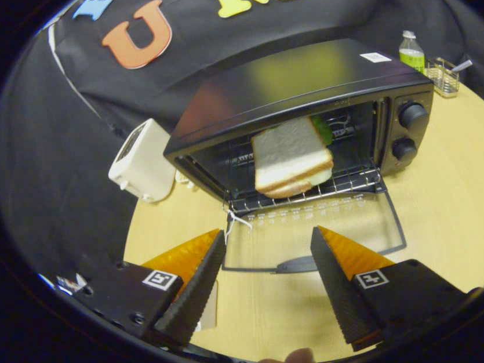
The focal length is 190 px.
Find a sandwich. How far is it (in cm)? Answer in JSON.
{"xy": [292, 159], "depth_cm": 22.5}
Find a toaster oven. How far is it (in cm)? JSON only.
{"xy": [299, 92], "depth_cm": 19.3}
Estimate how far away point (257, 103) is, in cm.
20.8
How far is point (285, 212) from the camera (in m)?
0.323
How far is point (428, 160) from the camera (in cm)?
26.0
